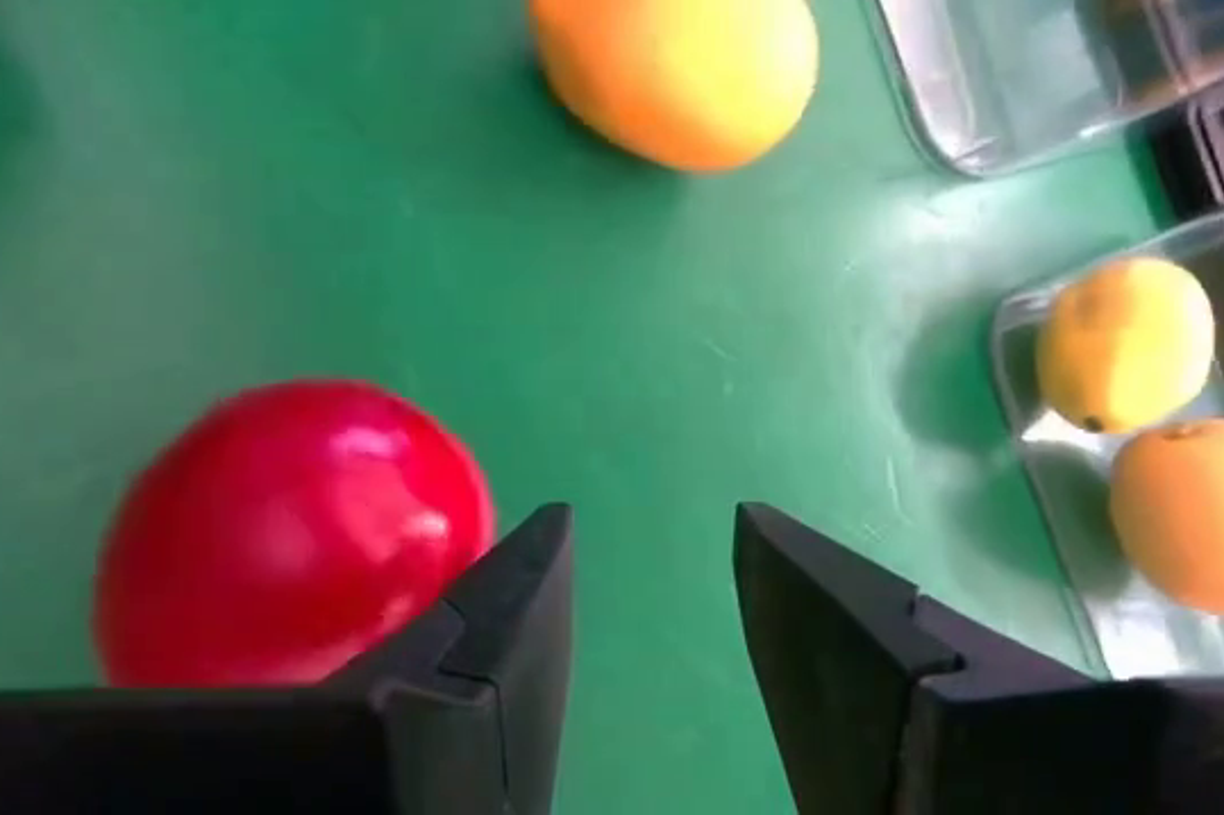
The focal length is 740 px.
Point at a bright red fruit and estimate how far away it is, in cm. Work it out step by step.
Location: (303, 521)
Opposite edges: (110, 533), (491, 533)
Apparent size = 491 - 110 = 381 px
Physical size ≈ 6.5 cm
Depth = focal length · physical size / apparent size = 740 · 6.5 / 381 = 12.6 cm
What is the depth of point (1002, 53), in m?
0.306
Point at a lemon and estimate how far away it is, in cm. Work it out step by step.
Location: (1125, 339)
Opposite edges: (1125, 259), (1125, 430)
Apparent size = 430 - 259 = 171 px
Physical size ≈ 6.1 cm
Depth = focal length · physical size / apparent size = 740 · 6.1 / 171 = 26.4 cm
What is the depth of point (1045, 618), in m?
0.268
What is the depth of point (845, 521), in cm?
23.4
